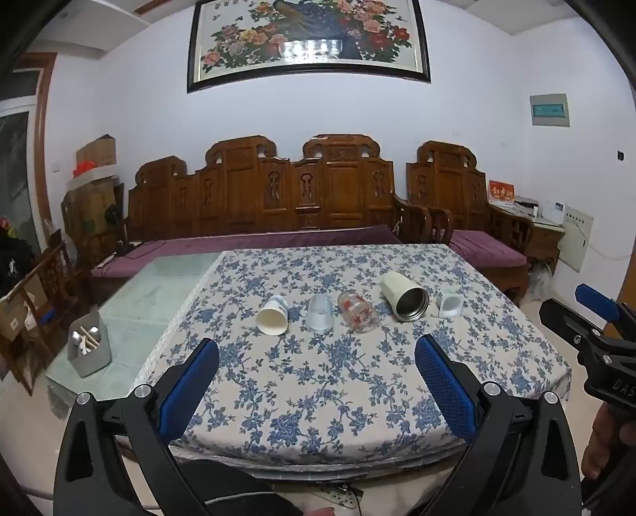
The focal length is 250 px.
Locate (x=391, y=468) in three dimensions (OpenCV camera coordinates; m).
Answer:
(0.164, 0.441, 0.389)

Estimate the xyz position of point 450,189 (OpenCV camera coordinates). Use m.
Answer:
(0.984, -0.590, 1.542)

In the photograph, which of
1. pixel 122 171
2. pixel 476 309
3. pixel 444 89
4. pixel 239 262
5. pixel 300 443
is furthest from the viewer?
pixel 122 171

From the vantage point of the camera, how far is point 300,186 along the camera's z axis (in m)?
1.563

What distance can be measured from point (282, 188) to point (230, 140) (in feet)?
1.735

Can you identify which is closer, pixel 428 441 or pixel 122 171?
pixel 428 441

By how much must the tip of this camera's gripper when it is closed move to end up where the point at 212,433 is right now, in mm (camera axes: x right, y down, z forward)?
(-166, 225, 167)

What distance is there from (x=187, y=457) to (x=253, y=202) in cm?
152.9

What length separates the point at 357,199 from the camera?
5.186 ft

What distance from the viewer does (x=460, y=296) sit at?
0.526m

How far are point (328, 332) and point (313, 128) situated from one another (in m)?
1.440

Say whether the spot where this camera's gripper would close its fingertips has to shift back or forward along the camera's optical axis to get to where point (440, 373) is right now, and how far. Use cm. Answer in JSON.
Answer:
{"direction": "back", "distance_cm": 4.4}

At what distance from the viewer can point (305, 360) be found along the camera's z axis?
45.7 centimetres

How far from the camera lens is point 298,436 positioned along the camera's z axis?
305 millimetres

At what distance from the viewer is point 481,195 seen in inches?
60.12

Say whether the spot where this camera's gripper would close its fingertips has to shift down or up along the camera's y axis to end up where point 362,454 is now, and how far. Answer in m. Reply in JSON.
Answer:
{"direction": "down", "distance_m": 0.252}

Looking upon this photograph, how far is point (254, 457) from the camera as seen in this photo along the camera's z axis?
29.1cm

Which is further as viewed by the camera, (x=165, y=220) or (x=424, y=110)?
(x=165, y=220)

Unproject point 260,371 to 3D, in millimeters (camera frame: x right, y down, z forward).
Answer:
(-107, 193, 426)

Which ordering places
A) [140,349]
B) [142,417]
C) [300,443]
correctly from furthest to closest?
1. [140,349]
2. [300,443]
3. [142,417]

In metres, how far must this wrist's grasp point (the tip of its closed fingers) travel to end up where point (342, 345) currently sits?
0.385

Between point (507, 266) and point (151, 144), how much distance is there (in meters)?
2.644

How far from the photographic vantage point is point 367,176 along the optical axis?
5.067 ft

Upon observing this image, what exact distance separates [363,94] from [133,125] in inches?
74.06

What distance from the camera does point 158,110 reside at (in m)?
1.327

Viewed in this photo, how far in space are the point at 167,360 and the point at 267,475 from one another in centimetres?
31.2

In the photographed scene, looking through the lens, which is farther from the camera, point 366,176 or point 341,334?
point 366,176
